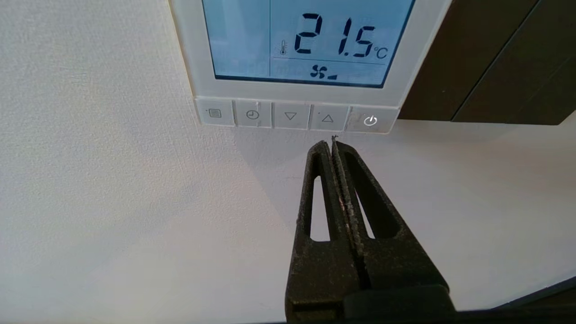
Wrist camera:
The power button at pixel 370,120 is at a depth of 0.124 metres.
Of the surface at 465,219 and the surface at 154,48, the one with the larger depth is the surface at 465,219.
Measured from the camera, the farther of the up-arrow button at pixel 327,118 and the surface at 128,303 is the surface at 128,303.
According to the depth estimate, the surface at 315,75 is 0.108 metres from the camera.
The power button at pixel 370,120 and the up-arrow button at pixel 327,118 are 0.018 metres apart.
